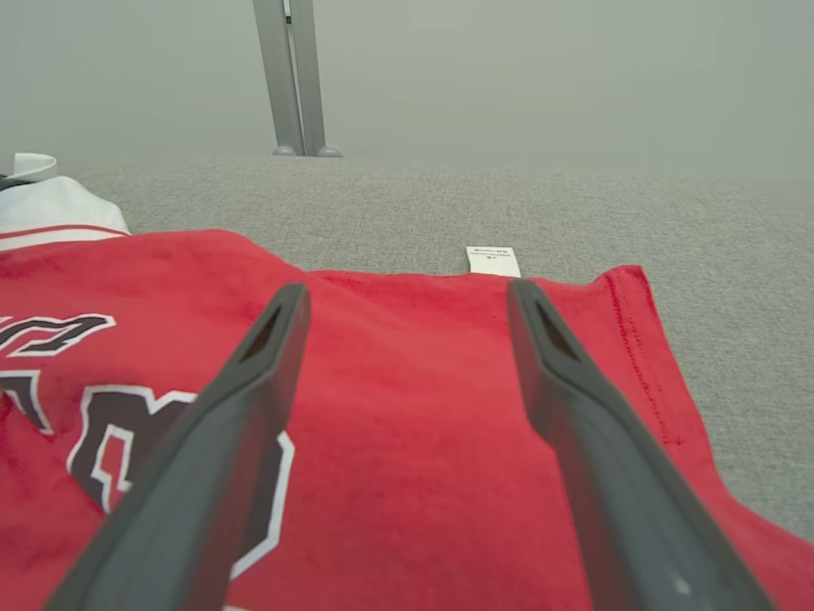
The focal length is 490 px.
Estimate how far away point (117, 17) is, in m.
0.650
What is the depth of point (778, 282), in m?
0.256
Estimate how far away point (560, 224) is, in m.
0.303
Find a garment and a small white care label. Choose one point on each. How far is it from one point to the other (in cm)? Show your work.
Garment: at (42, 327), depth ≈ 17.5 cm
Small white care label: at (493, 260), depth ≈ 26.1 cm
Offset in the image plane ≈ 18.3 cm
Depth offset = 26.1 - 17.5 = 8.6 cm
Straight-line distance = sqrt(offset in the image plane^2 + depth offset^2) = sqrt(18.3^2 + 8.6^2) = 20.2 cm
